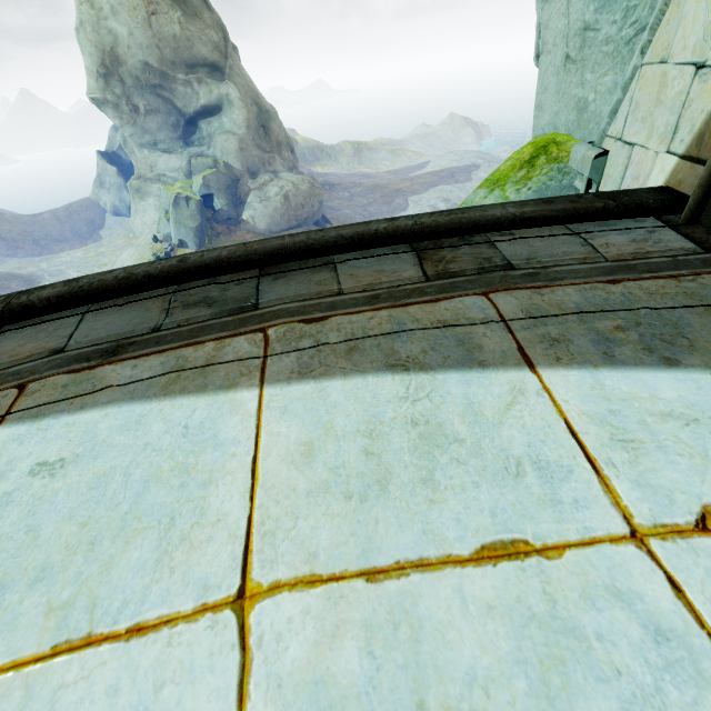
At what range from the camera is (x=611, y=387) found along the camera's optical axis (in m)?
1.07

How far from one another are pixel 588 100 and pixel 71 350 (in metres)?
4.85

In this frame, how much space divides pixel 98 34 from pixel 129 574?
4452cm

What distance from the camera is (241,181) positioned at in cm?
3244

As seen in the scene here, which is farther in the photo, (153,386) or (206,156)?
(206,156)

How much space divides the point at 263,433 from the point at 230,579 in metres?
0.40

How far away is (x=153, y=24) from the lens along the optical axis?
97.4ft

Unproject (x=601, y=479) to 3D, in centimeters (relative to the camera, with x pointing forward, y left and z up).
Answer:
(85, -59, -30)

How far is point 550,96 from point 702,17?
8.67ft

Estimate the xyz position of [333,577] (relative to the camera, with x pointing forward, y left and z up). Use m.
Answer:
(0.76, 0.05, -0.47)

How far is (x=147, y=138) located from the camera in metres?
33.2

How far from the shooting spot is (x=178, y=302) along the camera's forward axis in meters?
1.90

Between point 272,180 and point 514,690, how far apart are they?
37716 mm

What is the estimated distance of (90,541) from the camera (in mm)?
890

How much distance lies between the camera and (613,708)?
56 centimetres

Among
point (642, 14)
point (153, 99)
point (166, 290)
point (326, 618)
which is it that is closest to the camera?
point (326, 618)

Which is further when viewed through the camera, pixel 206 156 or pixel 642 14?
pixel 206 156

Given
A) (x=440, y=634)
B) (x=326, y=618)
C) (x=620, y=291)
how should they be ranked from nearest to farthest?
(x=440, y=634) < (x=326, y=618) < (x=620, y=291)

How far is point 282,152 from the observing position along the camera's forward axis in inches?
1438

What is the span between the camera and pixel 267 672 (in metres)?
0.65

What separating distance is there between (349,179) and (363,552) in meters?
62.8

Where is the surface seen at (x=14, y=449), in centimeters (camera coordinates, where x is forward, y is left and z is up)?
(118, 113, -31)
